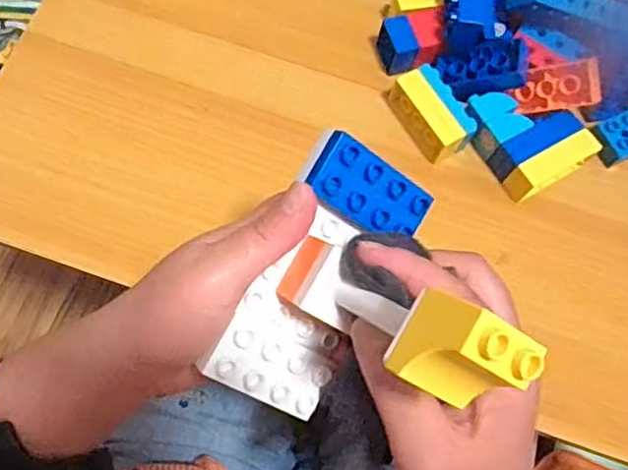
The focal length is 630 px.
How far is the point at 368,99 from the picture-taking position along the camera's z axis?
503 millimetres

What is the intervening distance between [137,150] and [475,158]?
261 millimetres

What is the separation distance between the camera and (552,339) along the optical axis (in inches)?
18.15

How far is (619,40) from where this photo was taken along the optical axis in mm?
493

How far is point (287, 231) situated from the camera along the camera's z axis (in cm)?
27.7

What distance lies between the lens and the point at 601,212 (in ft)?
1.603

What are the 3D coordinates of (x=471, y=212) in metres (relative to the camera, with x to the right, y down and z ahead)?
(0.115, -0.017, 0.479)

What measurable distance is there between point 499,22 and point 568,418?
0.994ft

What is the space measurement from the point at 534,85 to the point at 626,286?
16.1 centimetres

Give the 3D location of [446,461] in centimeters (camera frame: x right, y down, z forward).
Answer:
(5.1, 8.8, 25.1)

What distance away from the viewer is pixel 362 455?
29.2 centimetres

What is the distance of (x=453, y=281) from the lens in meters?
0.265

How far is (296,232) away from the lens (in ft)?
0.920

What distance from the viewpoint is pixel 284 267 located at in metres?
0.303

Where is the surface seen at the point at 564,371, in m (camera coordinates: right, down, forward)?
(0.176, 0.096, 0.460)

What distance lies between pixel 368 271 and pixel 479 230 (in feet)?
0.766

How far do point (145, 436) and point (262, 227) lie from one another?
0.772 ft
